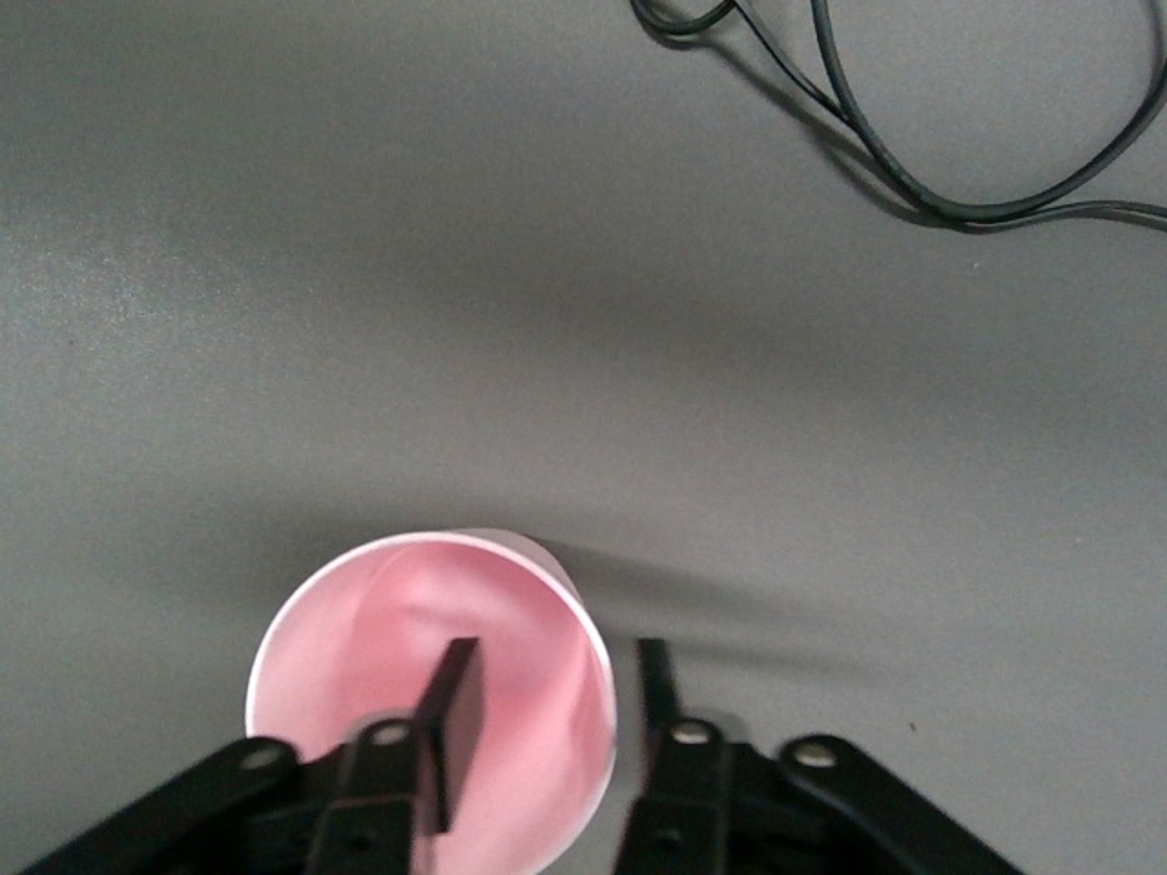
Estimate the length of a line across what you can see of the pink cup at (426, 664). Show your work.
Actual size ≈ 7.3 cm
Opposite edges: (310, 578), (602, 793)
Size in the image = √((602 - 310)² + (793 - 578)²) = 363 px
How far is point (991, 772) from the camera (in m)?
0.228
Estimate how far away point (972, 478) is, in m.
0.229
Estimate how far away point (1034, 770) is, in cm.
22.8
